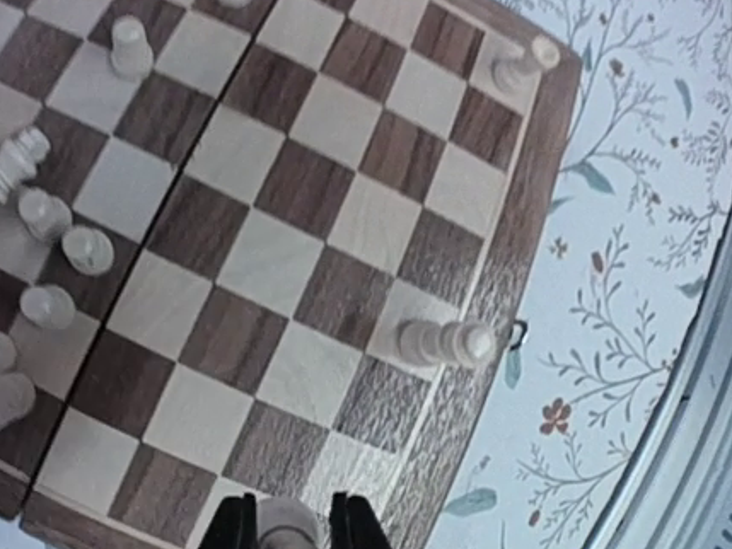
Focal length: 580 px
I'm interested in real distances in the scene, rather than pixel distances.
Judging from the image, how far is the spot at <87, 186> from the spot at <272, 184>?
It comes to 6.7 cm.
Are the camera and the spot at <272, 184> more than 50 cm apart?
No.
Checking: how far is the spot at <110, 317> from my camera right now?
Roughly 18.4 cm.
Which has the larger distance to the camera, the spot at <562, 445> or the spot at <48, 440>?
I'd go with the spot at <562, 445>.
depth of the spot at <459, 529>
I'd say 24.3 cm.
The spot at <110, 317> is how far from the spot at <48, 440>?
~4.9 cm
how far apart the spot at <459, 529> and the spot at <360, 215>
Roughly 14.6 cm.
